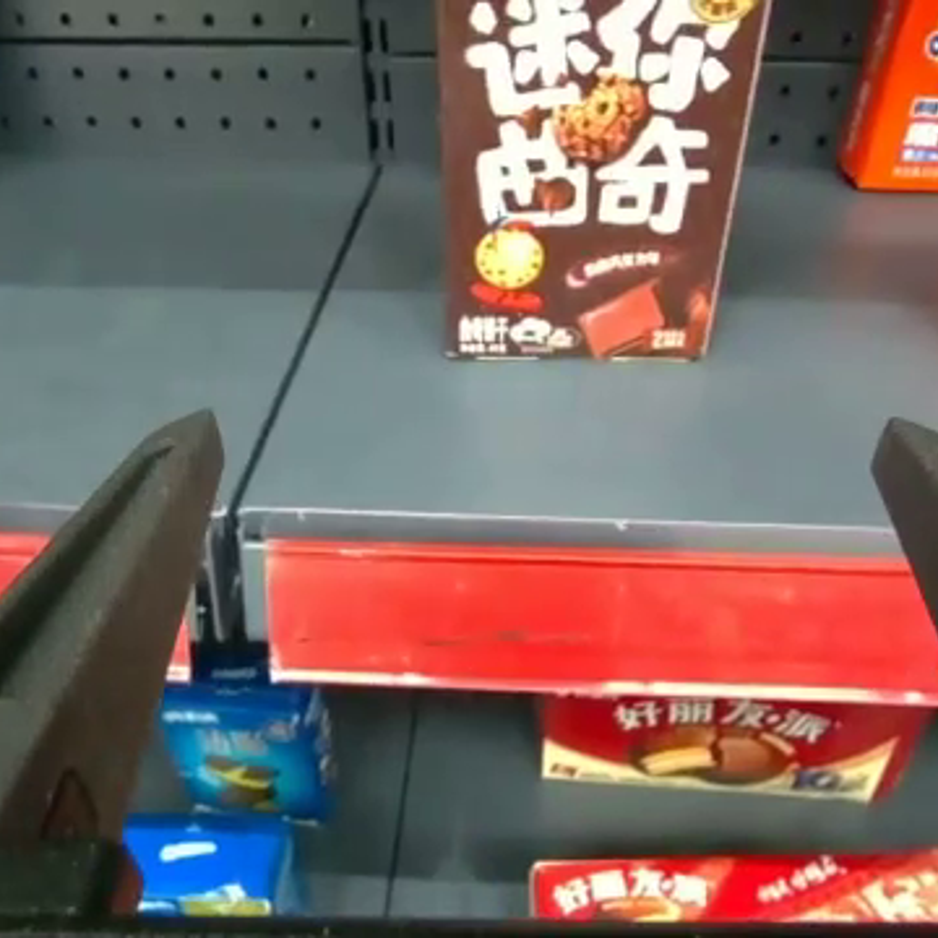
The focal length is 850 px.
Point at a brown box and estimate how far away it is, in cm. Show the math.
Position in the image: (592, 87)
Edge pixels: (444, 179), (736, 179)
Apparent span = 736 - 444 = 292 px
Physical span ≈ 9.4 cm
Distance from the camera = focal length * physical span / apparent span = 850 * 9.4 / 292 = 27.4 cm
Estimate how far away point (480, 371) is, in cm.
29.9
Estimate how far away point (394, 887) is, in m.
0.589
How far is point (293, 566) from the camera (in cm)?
23.6
